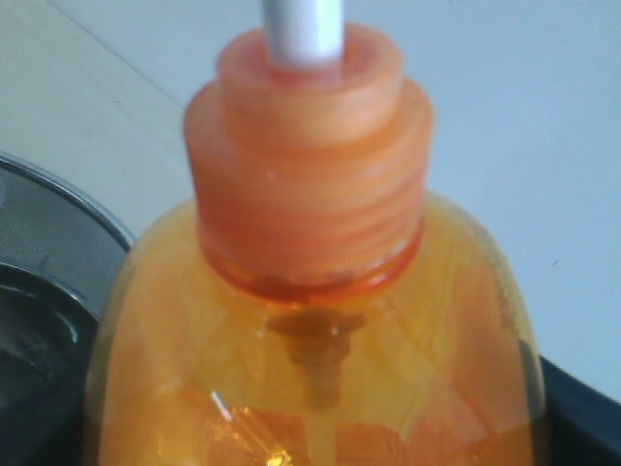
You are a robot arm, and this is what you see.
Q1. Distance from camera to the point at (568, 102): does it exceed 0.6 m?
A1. no

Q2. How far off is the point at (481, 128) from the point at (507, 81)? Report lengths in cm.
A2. approximately 3.7 cm

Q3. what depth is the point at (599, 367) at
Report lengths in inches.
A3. approximately 15.4 in

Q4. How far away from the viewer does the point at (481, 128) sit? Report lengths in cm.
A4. approximately 34.9 cm

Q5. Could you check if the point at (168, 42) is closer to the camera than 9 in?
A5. no

